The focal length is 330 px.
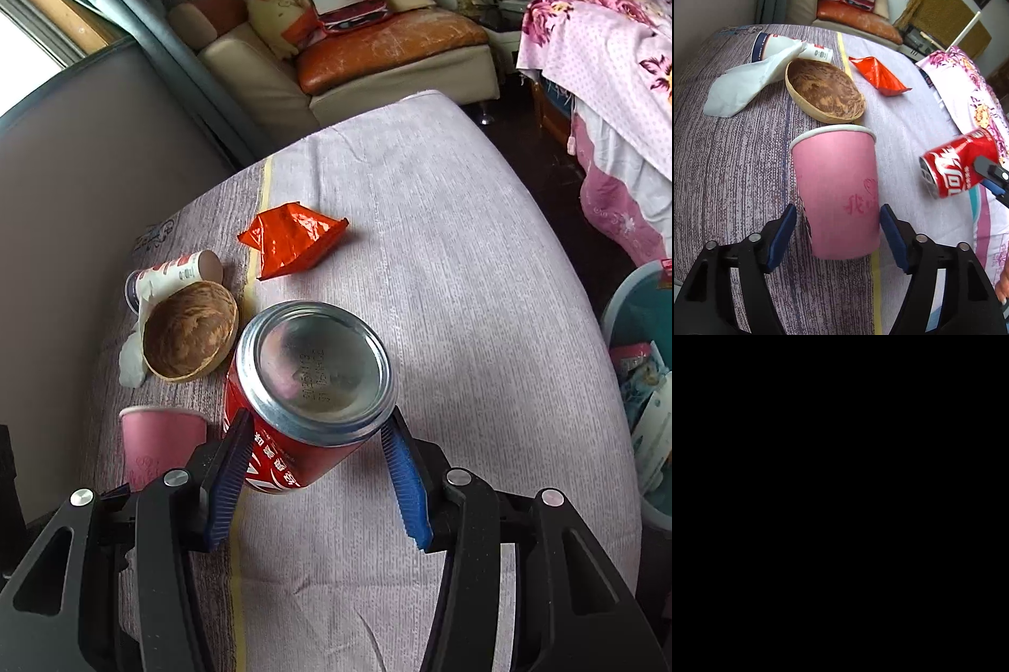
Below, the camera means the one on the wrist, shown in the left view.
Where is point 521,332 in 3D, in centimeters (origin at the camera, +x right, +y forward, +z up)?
(11.3, 17.9, 0.2)

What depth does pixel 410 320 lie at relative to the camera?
8.50 inches

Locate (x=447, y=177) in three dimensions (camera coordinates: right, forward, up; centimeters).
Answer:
(9.9, 25.5, 13.8)

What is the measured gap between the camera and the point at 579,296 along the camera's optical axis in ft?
0.555

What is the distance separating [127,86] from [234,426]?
1.060 metres

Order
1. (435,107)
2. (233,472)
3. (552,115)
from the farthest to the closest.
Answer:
(552,115) > (435,107) > (233,472)

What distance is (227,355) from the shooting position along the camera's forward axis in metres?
0.256

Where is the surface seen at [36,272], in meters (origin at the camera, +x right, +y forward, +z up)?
(-0.513, 0.386, 0.109)

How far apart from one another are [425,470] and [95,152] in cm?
85.4

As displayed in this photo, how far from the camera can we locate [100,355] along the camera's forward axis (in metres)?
0.404

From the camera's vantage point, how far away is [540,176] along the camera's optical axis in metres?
0.793

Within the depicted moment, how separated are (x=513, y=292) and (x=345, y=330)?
5.32 inches

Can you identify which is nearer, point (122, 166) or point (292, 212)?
point (292, 212)

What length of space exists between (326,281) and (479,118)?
1.173m

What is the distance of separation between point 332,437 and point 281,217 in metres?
0.223

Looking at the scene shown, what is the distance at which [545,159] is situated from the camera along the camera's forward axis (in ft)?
2.621

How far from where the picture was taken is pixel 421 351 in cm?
20.3

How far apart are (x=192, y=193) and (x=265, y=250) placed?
31.10 inches

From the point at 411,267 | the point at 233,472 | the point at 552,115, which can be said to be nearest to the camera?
the point at 233,472

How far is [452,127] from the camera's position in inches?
11.12

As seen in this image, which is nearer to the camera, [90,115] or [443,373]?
[443,373]

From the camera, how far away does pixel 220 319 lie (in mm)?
297

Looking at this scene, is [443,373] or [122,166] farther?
[122,166]
